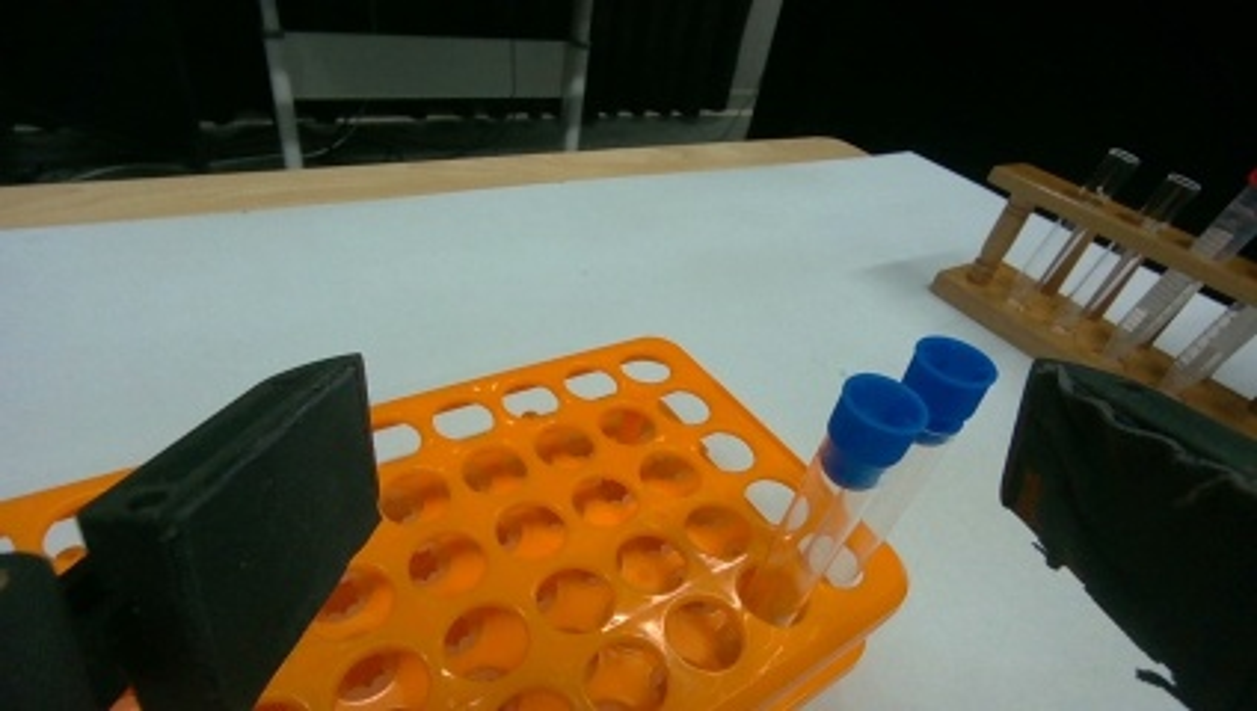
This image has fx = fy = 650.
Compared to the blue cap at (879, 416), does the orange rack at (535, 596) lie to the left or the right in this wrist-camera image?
Left
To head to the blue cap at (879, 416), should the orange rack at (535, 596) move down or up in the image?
Up
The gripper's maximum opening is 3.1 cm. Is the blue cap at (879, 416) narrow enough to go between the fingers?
Yes
